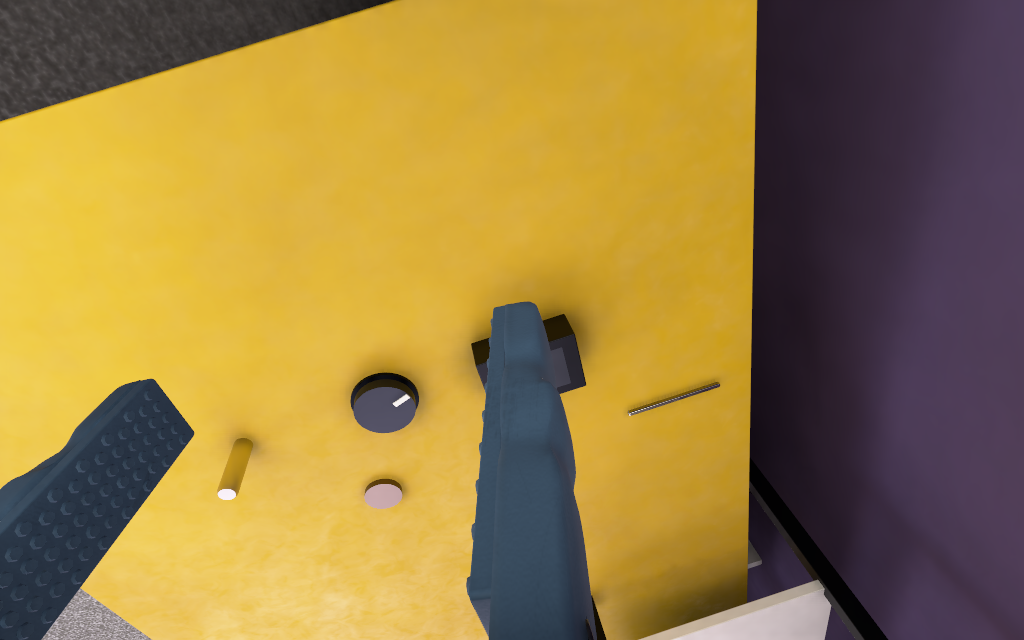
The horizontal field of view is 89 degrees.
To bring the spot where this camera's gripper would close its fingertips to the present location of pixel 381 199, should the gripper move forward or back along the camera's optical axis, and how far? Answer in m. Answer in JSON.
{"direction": "forward", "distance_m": 0.427}

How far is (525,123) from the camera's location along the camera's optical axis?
0.550 metres

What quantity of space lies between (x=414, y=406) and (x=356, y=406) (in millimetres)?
74

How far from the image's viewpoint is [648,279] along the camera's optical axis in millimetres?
684

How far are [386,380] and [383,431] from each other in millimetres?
78

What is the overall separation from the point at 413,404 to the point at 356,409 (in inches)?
2.87

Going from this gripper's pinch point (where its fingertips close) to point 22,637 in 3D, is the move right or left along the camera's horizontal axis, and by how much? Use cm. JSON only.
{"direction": "left", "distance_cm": 9.3}

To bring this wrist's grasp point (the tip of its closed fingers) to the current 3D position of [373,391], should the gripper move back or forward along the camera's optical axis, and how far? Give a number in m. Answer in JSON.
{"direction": "forward", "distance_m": 0.531}

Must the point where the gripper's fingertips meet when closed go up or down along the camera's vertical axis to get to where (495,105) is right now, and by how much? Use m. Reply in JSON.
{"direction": "up", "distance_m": 0.226}

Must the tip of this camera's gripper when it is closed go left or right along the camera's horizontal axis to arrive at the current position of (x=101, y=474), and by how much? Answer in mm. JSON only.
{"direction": "left", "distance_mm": 95}

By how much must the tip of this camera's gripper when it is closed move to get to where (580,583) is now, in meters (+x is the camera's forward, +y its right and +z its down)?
(-0.067, 0.012, 0.029)

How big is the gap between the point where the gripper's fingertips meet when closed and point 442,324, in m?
0.532

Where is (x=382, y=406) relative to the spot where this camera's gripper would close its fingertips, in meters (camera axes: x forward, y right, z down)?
(0.546, -0.167, 0.108)

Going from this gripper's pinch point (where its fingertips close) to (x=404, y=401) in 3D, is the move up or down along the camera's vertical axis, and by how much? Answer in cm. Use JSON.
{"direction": "down", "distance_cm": 10.1}

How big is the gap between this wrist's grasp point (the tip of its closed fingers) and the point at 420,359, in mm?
562

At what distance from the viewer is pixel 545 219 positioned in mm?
612

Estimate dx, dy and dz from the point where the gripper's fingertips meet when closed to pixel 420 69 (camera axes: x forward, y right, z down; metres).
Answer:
(0.368, -0.086, -0.248)

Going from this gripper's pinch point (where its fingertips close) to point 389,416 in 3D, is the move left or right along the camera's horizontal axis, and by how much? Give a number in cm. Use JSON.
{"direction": "left", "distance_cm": 16.0}

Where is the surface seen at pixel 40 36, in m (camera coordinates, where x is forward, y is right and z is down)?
(1.077, -0.975, -0.586)

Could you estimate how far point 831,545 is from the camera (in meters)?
1.373
